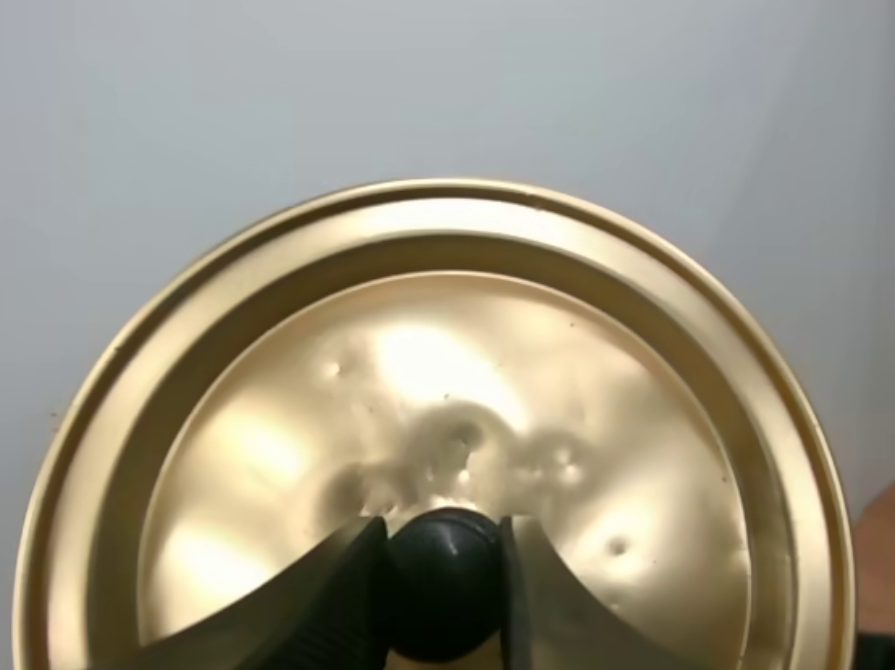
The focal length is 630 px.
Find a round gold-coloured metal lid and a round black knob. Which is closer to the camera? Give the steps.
Round gold-coloured metal lid: pixel (394, 351), depth ~ 14.5 cm
Round black knob: pixel (438, 577), depth ~ 11.3 cm
Depths: 11.3 < 14.5
Answer: round black knob
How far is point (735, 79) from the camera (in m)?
0.50
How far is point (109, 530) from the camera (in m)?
0.13
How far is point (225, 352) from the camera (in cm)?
14.1
